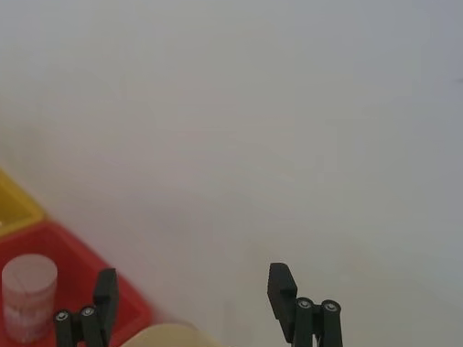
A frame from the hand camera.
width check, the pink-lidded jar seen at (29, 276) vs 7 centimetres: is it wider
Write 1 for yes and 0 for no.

0

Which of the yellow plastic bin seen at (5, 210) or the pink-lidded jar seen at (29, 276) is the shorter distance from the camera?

pink-lidded jar

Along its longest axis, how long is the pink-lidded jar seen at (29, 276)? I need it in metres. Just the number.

0.087

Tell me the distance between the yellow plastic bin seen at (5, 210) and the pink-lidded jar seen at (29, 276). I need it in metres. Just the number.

0.162

